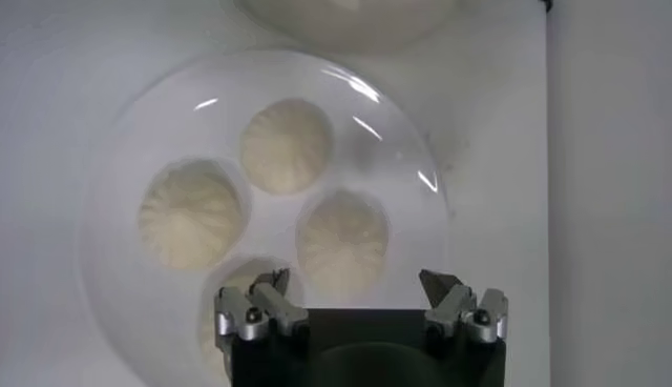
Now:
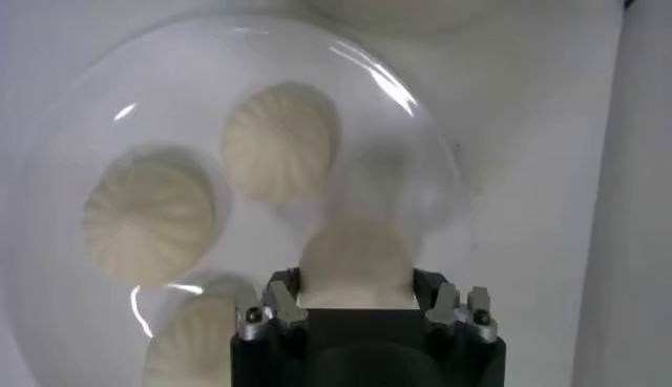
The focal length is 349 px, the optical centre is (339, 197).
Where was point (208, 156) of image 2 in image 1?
[230, 162]
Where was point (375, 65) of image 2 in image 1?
[352, 78]
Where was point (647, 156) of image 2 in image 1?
[578, 126]
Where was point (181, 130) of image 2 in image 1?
[207, 145]
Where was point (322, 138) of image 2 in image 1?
[319, 139]
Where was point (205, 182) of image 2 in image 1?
[229, 183]
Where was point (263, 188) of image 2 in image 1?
[276, 183]
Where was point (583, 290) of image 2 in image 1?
[546, 241]
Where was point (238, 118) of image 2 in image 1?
[251, 130]
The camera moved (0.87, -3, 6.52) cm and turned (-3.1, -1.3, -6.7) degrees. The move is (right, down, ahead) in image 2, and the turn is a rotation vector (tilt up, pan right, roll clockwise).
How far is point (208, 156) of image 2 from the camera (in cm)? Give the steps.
In image 1: (230, 162)
Lens distortion: small
Corrected for the turn = (230, 162) rotated by (3.1, 1.3, 6.7) degrees = (244, 131)
Disparity in x = 244 − 208 = 36 px
Pixels from centre = 244 − 339 = -95 px
Depth = (focal length × move right − pixels from centre × move ahead) ÷ disparity = (349 × 0.87 − (-95) × 6.52) ÷ 36 = (303.63 − (-619.4)) ÷ 36 = 923.03 ÷ 36 = 25.6 cm
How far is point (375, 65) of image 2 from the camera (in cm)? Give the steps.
In image 1: (352, 78)
Lens distortion: small
Corrected for the turn = (352, 78) rotated by (3.1, 1.3, 6.7) degrees = (375, 59)
Disparity in y = 59 − 65 = -6 px, too small to triangulate
Estimated depth ≈ 27.0 cm
